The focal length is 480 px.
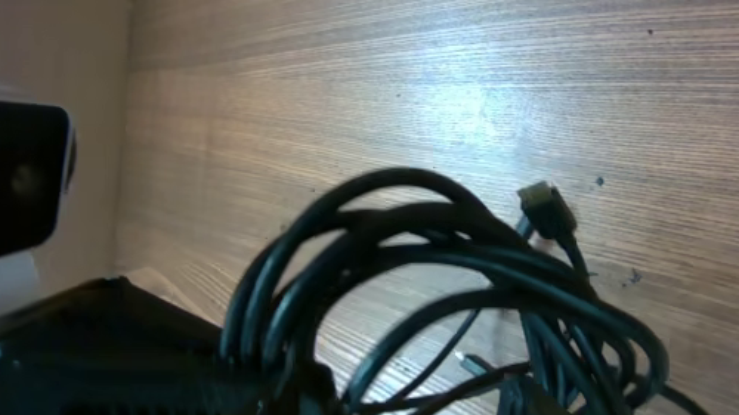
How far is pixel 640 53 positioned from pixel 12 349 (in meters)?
0.316

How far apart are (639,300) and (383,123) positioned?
23.8 centimetres

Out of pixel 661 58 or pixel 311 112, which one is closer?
pixel 661 58

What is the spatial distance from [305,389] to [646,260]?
0.234 metres

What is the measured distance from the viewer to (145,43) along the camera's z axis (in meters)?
0.716

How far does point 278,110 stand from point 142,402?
0.416m

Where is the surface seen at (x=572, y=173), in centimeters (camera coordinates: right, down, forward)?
(13.1, -2.2, 30.0)

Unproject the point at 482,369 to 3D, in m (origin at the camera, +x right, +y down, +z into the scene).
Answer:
(0.083, 0.118, 0.340)

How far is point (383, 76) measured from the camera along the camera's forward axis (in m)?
0.410

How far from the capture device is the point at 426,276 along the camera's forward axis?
0.376 meters

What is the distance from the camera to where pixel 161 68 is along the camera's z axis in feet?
2.232

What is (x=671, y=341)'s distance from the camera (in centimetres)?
26.0

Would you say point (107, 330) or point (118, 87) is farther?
point (118, 87)

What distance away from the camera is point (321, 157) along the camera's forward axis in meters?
0.460

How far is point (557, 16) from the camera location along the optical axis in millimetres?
308

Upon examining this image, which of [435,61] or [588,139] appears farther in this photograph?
[435,61]

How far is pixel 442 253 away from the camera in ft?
0.387
